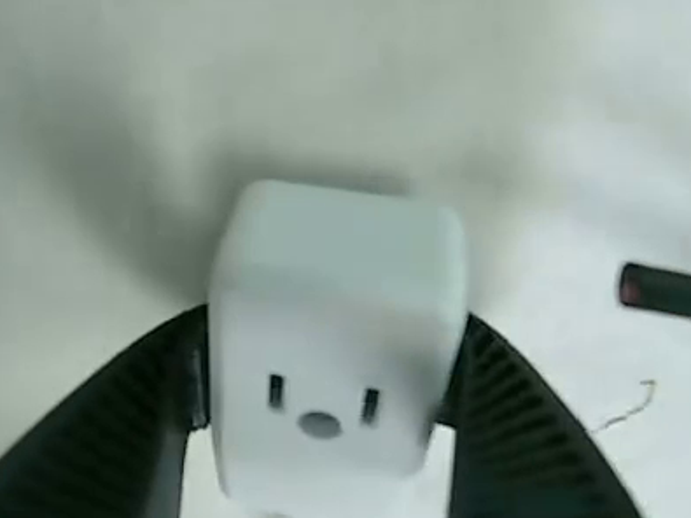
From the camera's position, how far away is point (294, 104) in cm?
10.5

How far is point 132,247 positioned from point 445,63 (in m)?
0.055

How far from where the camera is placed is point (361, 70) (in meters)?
0.102

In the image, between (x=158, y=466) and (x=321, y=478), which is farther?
(x=321, y=478)

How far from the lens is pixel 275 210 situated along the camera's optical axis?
0.349 feet

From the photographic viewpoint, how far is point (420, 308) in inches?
4.00

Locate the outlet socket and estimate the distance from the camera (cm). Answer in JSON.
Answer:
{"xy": [333, 322], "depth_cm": 10.3}

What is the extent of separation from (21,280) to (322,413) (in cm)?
5.3

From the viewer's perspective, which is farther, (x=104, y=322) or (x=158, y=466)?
(x=104, y=322)

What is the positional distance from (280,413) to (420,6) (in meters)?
0.060

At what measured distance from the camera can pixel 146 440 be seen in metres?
0.097

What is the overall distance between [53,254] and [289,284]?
0.044 m

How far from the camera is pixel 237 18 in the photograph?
0.098 metres

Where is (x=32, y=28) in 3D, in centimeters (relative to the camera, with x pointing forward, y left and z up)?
(10.0, 4.1, 3.0)

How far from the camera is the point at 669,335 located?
0.125 m

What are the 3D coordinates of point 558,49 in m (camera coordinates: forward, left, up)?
(0.099, -0.027, 0.026)

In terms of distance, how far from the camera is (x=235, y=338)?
10.6 cm
